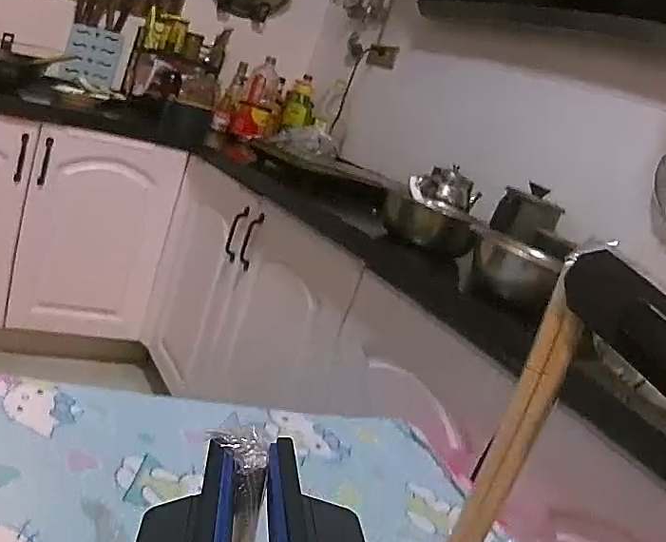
Operator: I need the actual distance from pixel (501, 137) to pixel (134, 366), not the on-screen one. In m, please.
Robot: Roughly 1.2m
Operator: At what distance from the camera does pixel (501, 137) appear in m?
Robot: Roughly 1.4m
Operator: Say the depth of pixel (217, 111). In m, please.
Robot: Roughly 1.9m
